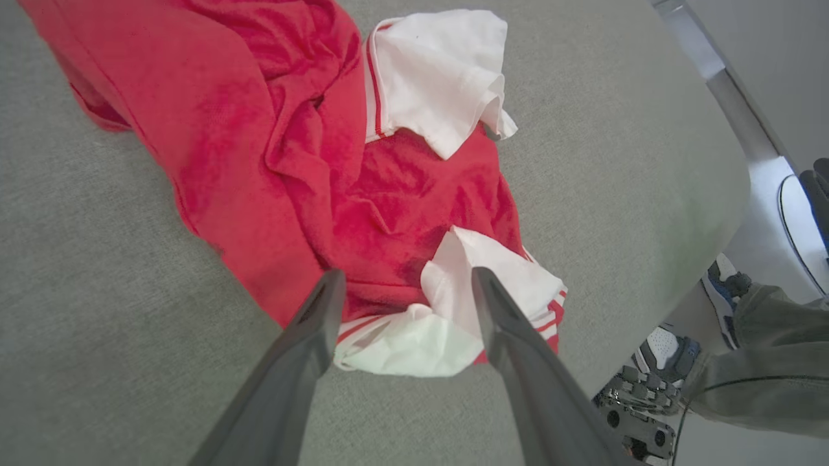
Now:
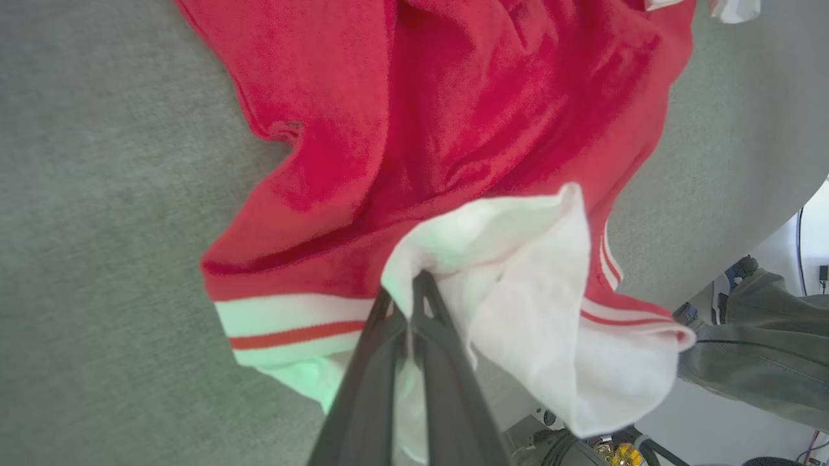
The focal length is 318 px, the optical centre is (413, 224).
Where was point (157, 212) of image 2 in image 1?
[75, 424]
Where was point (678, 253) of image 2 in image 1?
[577, 330]
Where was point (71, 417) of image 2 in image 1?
out of view
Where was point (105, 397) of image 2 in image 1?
out of view
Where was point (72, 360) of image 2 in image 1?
out of view
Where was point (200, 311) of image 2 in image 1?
out of view
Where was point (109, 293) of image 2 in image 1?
out of view
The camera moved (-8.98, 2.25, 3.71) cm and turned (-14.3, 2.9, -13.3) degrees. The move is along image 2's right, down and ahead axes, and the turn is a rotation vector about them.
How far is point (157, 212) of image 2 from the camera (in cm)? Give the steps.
Match in image 1: (75, 424)
Lens distortion: too large to triangulate
Depth ≈ 10.1 cm
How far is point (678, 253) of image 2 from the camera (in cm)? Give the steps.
Match in image 1: (577, 330)
Lens distortion: small
Without the rotation = (577, 330) rotated by (14.3, -2.9, 13.3) degrees = (531, 276)
Shift in x = 531 - 678 = -147 px
Pixels from centre = 531 - 413 = 118 px
Depth = (focal length × move right - pixels from centre × move ahead) / shift = (318 × (-8.98) - 118 × 3.71) / (-147) = (-2855.64 - 437.78) / (-147) = -3293.42 / (-147) = 22.4 cm
